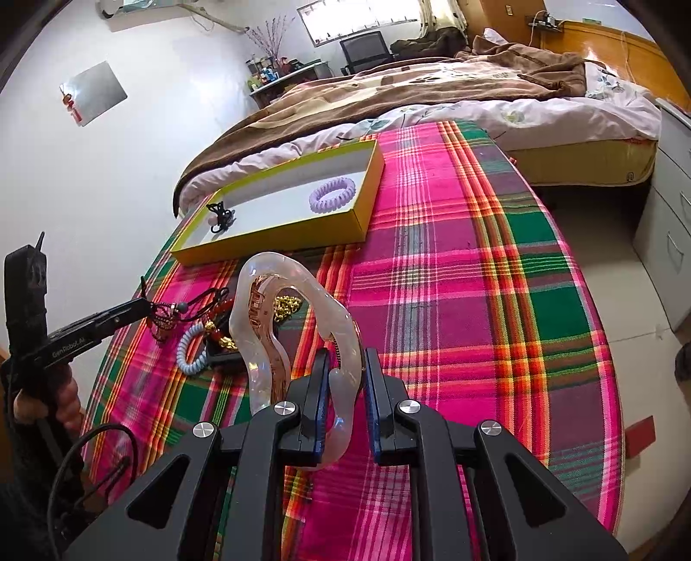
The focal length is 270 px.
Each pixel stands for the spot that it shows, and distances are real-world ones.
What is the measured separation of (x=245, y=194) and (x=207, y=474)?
1.353 ft

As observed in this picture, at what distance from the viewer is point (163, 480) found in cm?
4.1

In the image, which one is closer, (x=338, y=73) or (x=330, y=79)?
(x=330, y=79)

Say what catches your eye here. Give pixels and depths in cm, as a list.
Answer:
- round table (496, 281): 15.5 cm

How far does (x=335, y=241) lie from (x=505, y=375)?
0.556 ft

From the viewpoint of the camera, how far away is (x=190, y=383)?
0.196m

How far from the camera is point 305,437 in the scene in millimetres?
66

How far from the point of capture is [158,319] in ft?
0.723

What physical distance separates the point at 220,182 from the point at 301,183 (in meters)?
0.581

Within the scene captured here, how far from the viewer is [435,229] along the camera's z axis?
20.4 cm

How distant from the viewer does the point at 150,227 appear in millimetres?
1245

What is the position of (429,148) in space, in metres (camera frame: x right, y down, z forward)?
(0.111, -0.181, 0.293)

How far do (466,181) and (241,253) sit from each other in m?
0.247

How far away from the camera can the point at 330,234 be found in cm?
22.4

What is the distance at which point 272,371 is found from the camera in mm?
107

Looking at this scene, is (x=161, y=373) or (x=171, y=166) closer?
(x=161, y=373)

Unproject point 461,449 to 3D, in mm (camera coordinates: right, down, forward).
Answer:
(33, 45, 59)

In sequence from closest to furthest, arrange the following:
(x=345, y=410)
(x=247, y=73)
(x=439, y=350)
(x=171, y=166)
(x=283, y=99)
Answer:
(x=345, y=410), (x=439, y=350), (x=283, y=99), (x=171, y=166), (x=247, y=73)
